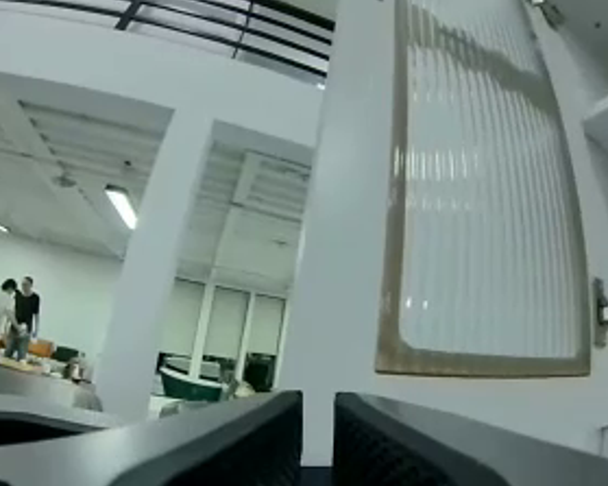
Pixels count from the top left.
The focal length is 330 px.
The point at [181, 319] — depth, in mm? 5003 mm
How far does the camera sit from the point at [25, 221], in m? 3.61 m
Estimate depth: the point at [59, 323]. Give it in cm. 375 cm
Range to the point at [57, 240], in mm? 3855 mm
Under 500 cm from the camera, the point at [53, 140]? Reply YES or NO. YES
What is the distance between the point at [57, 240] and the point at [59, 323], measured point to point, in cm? 108 cm
